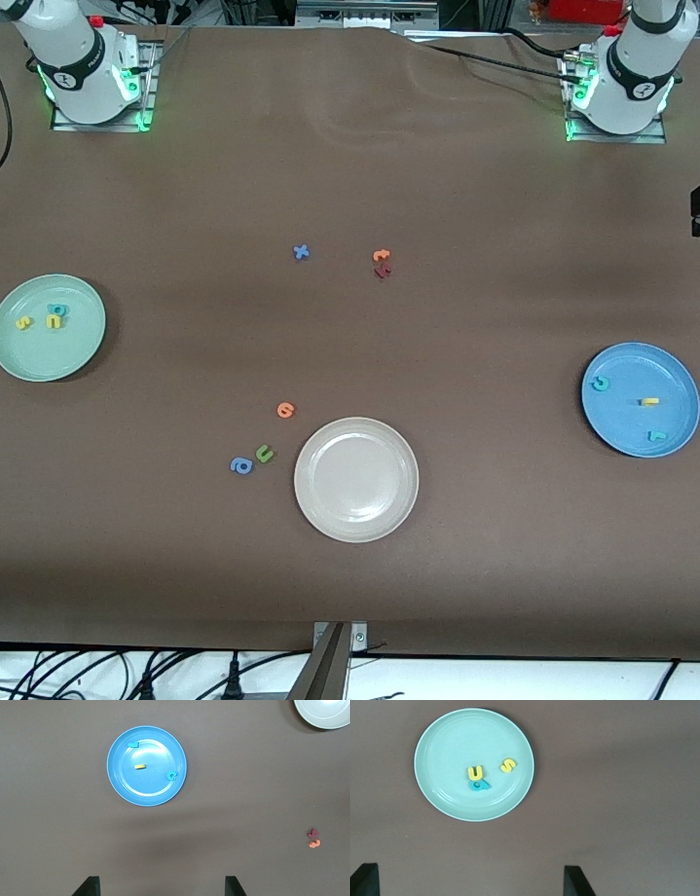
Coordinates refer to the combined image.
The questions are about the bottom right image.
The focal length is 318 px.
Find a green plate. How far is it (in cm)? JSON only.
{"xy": [437, 781], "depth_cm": 54.9}
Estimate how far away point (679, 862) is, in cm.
59.7
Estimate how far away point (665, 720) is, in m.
0.516
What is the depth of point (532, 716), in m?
0.519
